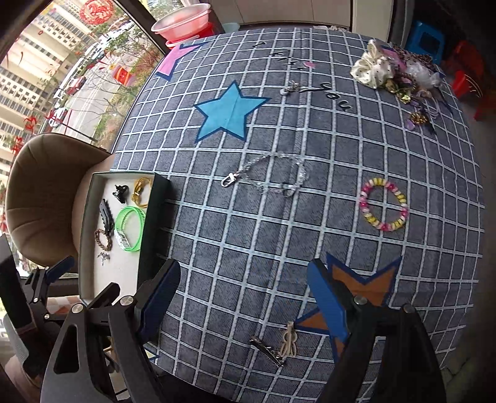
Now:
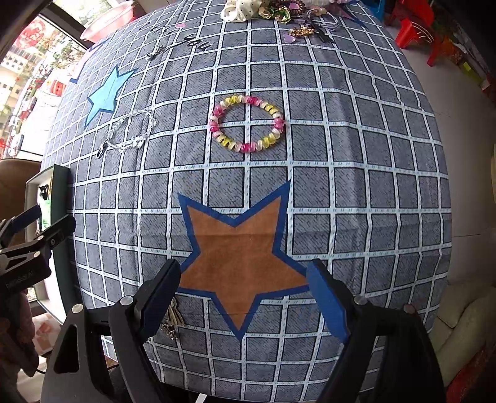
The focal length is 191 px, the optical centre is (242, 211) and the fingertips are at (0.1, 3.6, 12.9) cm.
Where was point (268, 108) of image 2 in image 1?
[400, 197]
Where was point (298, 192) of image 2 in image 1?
[404, 264]
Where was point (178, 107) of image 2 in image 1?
[330, 169]
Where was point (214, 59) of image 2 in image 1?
[356, 127]
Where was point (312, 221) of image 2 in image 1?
[407, 285]
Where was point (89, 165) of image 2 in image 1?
[208, 190]
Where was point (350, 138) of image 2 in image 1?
[438, 228]
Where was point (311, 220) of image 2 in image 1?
[407, 284]
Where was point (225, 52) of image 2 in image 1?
[365, 123]
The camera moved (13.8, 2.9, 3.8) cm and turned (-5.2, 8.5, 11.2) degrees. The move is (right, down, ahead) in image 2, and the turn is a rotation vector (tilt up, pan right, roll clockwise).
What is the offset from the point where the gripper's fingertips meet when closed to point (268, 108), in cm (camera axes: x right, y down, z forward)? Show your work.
In image 1: (400, 197)
Lens distortion: too large to triangulate
Estimated depth ~ 16.7 cm
Right of the camera ~ 2.5 cm
Down from the camera ~ -10.1 cm
Offset = (right, down, depth) - fingertips = (2.5, -10.1, 16.7) - (0.1, 3.6, 12.9) = (2.4, -13.7, 3.8) cm
Between the fingers? no
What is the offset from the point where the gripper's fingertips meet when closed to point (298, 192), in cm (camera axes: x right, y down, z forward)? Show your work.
In image 1: (404, 264)
Lens distortion: too large to triangulate
Estimated depth ~ 16.6 cm
Right of the camera ~ 4.9 cm
Down from the camera ~ -1.8 cm
Offset = (right, down, depth) - fingertips = (4.9, -1.8, 16.6) - (0.1, 3.6, 12.9) = (4.8, -5.4, 3.7) cm
Between the fingers? no
